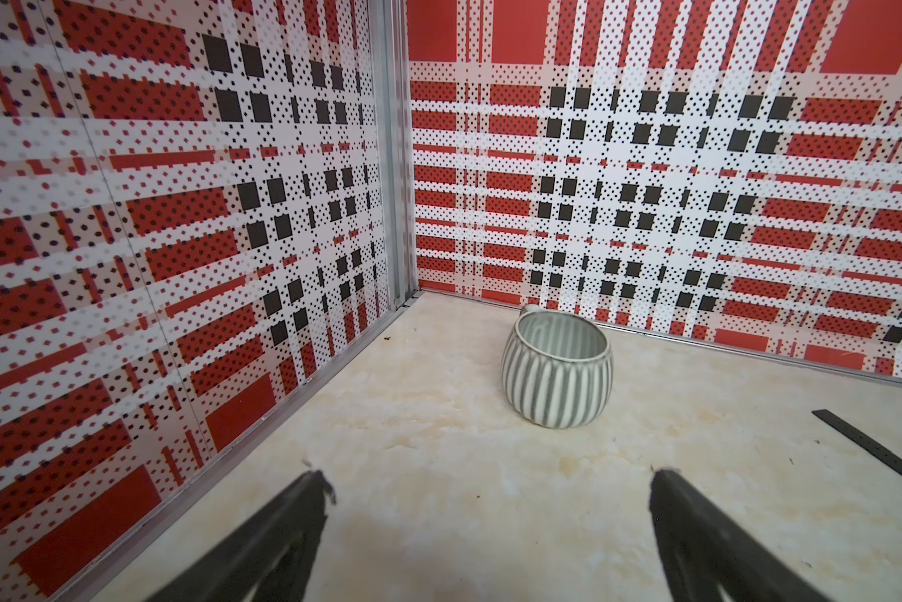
Q1. Tell me: right or left, which way does the red segment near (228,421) have to move to be centred across the width of the photo?
A1. Right.

Q2. Relative to the ribbed bowl near (556,360), is the red segment on the left or the right in the image?
A2. Left.

Q3. Say the robot moves its gripper 9 cm forward in the direction it's pointing. Would the fingertips end up short of where they'd be level with the ribbed bowl near (556,360)? (Y/N)
A3. Y.

